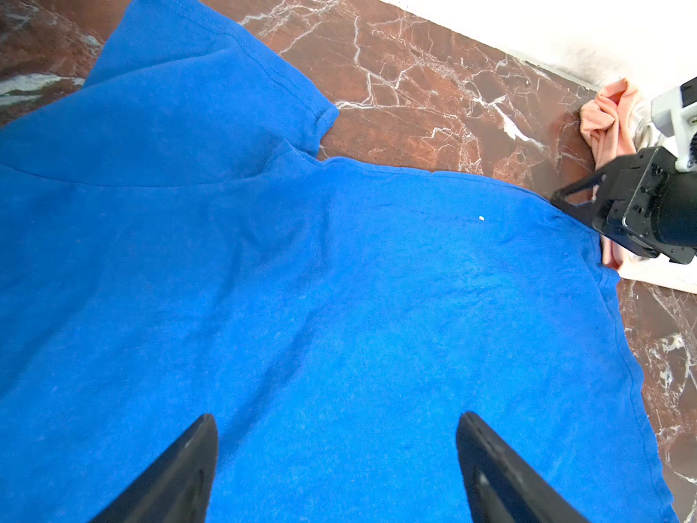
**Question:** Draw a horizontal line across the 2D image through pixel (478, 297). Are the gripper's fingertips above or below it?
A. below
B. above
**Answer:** A

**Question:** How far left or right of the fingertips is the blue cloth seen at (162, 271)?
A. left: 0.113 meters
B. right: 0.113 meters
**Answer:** A

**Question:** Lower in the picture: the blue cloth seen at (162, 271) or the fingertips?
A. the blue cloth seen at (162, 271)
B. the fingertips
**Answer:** B

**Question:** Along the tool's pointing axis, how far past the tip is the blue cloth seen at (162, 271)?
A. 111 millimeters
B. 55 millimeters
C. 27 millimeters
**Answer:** A

